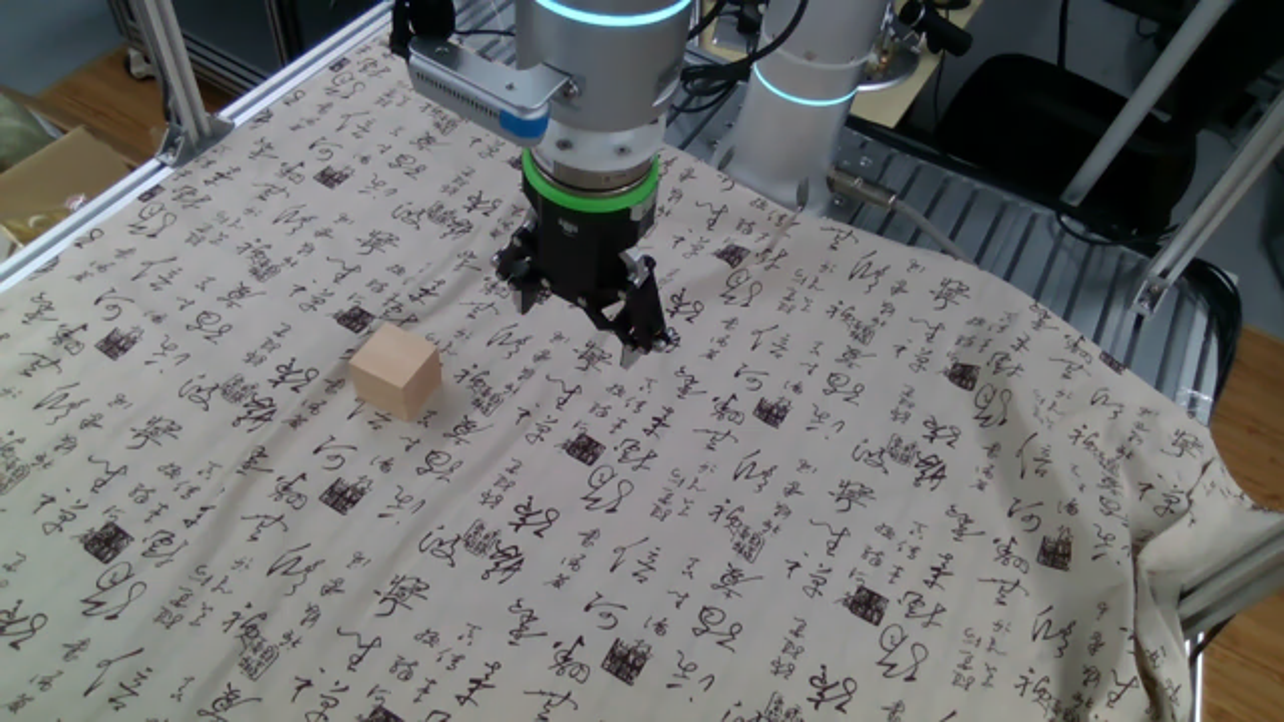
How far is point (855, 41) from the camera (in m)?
0.96
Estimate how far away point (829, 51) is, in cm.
96.5
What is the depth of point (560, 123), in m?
0.52
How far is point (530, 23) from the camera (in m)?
0.48
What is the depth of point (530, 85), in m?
0.52
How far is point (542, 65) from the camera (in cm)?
49.8
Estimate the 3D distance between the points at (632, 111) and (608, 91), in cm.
2.2
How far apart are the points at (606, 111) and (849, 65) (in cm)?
56.6
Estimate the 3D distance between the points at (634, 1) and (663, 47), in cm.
3.9
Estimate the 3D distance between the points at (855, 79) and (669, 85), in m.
0.56
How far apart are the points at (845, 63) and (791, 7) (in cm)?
8.5
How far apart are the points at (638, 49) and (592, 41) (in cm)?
2.7
